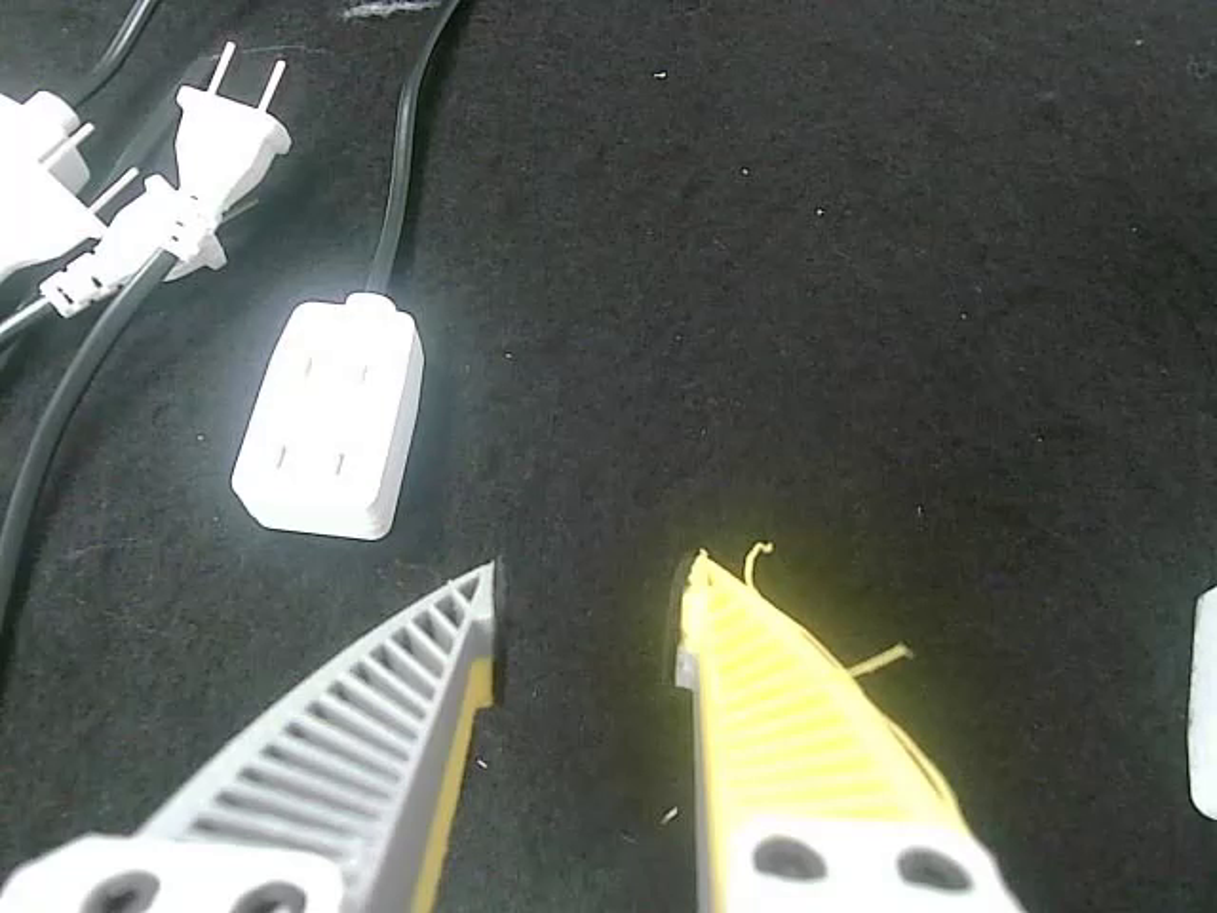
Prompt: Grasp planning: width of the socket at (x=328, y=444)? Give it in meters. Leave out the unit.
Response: 0.033

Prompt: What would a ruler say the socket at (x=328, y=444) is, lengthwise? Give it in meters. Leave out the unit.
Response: 0.056

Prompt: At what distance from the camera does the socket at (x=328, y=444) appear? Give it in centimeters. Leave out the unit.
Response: 17.5

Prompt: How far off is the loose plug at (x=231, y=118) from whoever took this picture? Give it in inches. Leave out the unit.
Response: 7.7

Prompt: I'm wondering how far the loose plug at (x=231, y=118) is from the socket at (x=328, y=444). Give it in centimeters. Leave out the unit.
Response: 8.1

